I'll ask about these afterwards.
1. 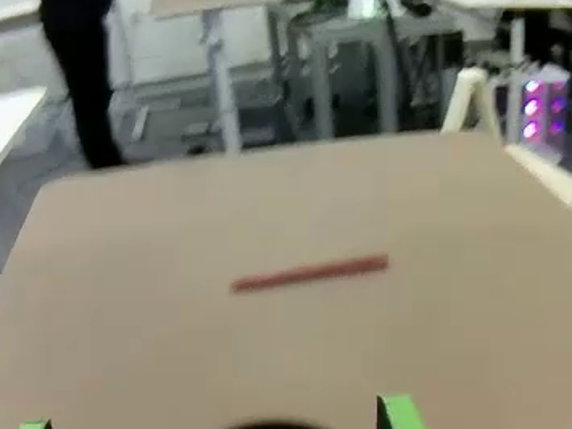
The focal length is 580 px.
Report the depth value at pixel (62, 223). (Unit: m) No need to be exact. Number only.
0.62
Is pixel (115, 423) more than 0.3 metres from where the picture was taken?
yes
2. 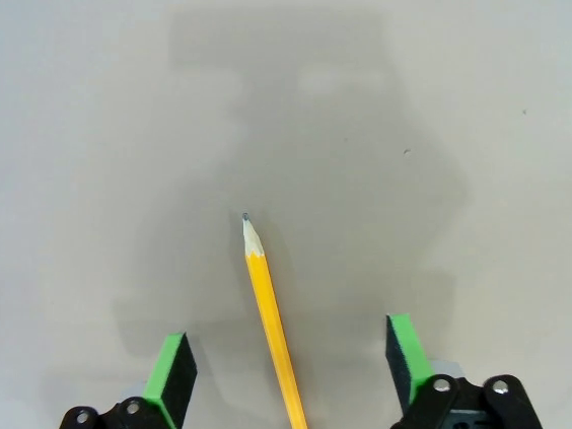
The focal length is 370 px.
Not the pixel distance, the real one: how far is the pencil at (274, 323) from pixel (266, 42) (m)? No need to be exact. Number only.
0.11
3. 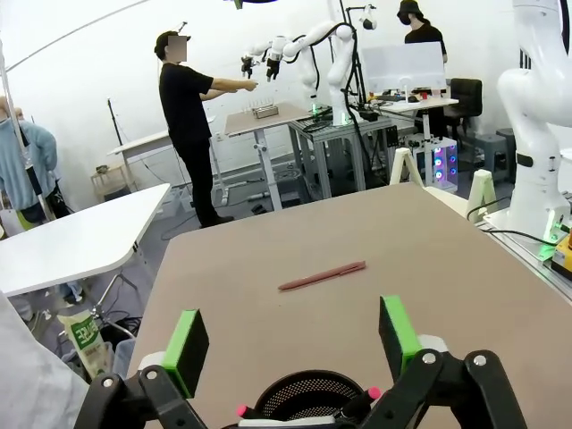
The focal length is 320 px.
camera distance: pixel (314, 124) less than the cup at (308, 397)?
no
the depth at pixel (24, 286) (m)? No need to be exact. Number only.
0.65
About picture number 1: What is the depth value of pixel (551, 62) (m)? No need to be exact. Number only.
3.20
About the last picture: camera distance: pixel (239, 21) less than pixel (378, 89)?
no
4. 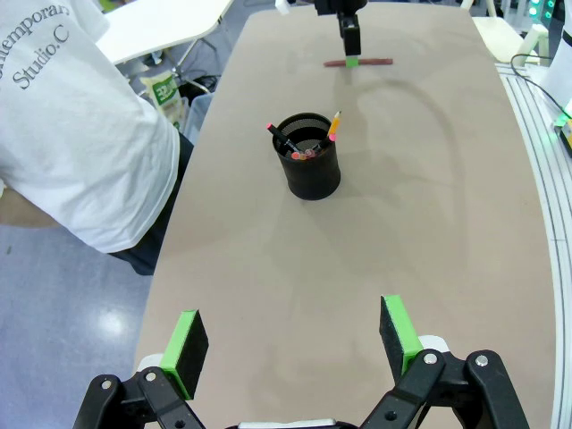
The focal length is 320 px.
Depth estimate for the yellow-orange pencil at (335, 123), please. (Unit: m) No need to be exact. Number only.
0.38
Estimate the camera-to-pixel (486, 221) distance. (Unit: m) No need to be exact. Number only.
0.41
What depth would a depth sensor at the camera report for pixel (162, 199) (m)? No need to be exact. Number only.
0.67
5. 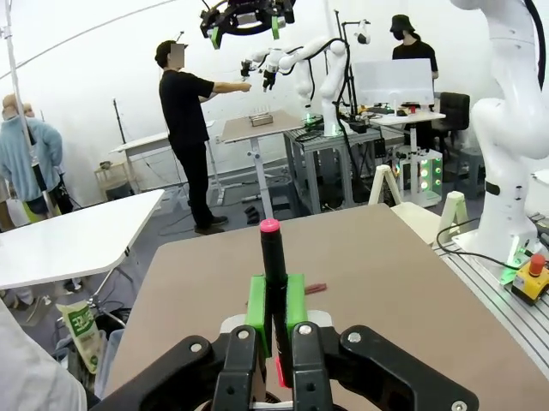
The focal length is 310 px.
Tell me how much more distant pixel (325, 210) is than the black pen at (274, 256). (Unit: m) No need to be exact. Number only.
2.31
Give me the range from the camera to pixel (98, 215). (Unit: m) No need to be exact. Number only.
1.09
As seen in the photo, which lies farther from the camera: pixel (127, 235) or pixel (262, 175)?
pixel (262, 175)
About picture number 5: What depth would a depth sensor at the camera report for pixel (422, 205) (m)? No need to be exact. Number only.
2.49
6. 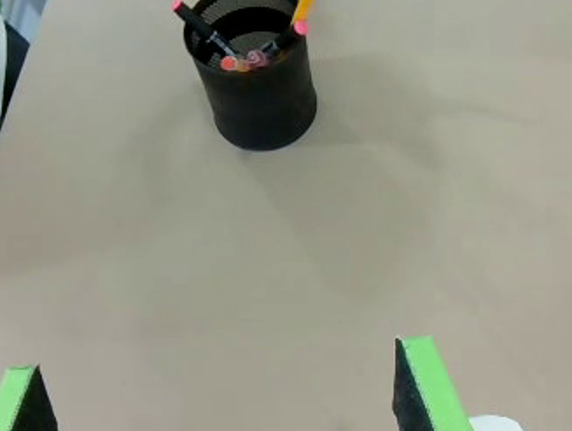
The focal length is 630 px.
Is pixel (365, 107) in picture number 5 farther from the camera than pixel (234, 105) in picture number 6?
yes
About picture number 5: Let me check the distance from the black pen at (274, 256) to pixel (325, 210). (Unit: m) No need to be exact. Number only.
2.34
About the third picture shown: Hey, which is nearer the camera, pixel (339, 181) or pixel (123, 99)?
pixel (339, 181)
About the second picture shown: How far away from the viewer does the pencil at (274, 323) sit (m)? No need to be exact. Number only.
0.15
